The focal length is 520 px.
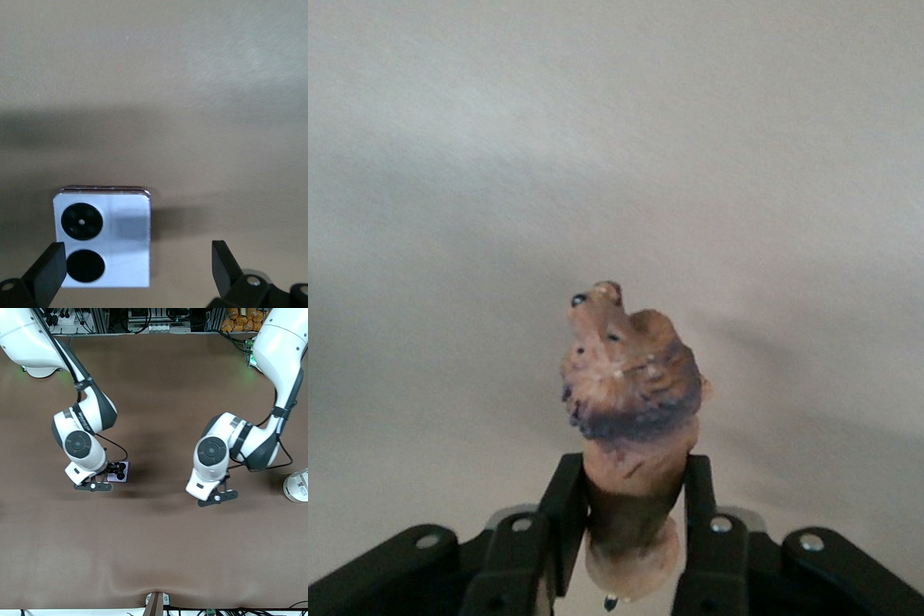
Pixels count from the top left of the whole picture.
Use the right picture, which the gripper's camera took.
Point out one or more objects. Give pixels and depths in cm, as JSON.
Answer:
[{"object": "reddish-brown lion statue", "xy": [630, 377], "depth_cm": 10.8}]

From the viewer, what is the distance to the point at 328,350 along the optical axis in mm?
286

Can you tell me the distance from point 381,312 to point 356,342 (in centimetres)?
2.2

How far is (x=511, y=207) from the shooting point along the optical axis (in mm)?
248

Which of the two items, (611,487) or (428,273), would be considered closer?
(611,487)

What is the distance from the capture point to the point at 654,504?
0.437ft

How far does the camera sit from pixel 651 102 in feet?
0.735

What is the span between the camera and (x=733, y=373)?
0.234 metres

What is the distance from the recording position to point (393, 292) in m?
0.271

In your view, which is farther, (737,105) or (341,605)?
(737,105)

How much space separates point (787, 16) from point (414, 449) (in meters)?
0.272

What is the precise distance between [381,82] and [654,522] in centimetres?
23.3

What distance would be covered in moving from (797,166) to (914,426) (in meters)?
0.125

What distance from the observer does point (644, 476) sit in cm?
12.6

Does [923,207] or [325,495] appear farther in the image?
[325,495]

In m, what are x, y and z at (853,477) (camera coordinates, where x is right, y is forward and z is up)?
(0.108, 0.227, -0.078)

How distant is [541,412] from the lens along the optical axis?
0.261 m

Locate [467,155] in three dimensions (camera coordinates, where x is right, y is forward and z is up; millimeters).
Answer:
(-68, 249, 71)
